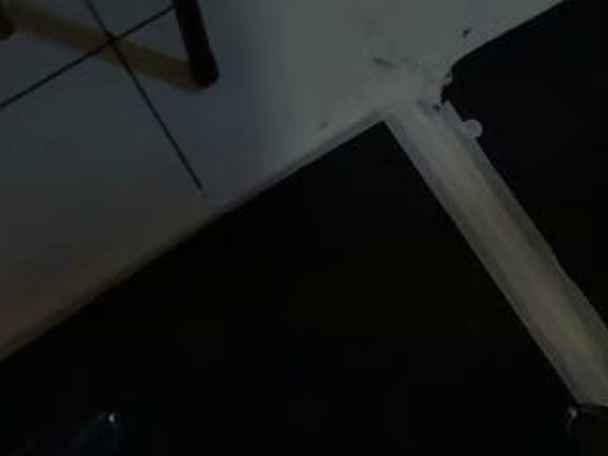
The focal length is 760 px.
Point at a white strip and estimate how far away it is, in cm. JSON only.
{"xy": [599, 373], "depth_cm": 68.8}
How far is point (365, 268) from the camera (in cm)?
70.1
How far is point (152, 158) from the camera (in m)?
0.711
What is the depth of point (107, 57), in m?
0.716
